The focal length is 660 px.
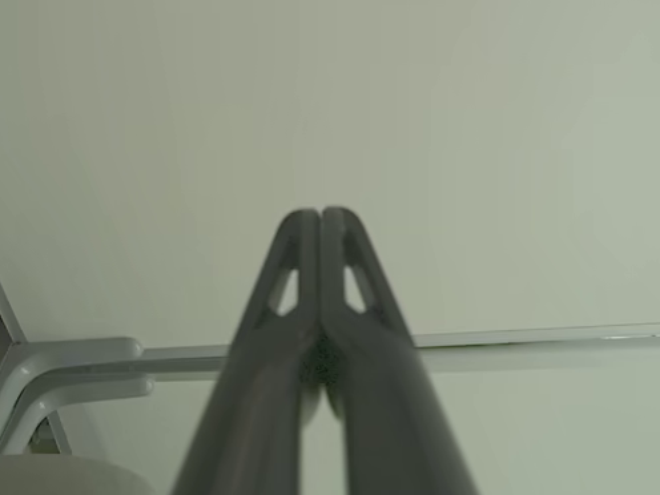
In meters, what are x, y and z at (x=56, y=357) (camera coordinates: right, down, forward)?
(-0.394, 0.157, 0.961)

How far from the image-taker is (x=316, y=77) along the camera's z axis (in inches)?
27.35

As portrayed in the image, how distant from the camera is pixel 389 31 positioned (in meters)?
0.66

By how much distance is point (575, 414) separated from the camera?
3.269 feet

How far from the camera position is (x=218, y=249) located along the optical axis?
2.772 feet

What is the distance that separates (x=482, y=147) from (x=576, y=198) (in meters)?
0.14

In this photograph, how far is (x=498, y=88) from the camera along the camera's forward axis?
2.298 ft

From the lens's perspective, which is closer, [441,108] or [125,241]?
[441,108]

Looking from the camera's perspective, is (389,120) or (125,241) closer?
(389,120)

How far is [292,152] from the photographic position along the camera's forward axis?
0.75m

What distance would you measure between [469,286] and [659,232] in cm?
25.0

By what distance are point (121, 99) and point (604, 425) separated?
0.84 m

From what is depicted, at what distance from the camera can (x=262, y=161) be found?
2.497 feet

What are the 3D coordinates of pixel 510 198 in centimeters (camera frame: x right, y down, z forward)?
(22.2, -6.0, 79.2)

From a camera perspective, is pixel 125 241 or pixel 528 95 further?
pixel 125 241

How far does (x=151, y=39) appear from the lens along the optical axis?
0.67 meters

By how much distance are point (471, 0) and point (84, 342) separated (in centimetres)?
70.4

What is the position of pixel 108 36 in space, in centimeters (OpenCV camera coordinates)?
(-23.2, -22.2, 66.6)

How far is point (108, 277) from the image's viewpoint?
34.46 inches

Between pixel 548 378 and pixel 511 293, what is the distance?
157mm

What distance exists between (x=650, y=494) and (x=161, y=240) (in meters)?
0.90
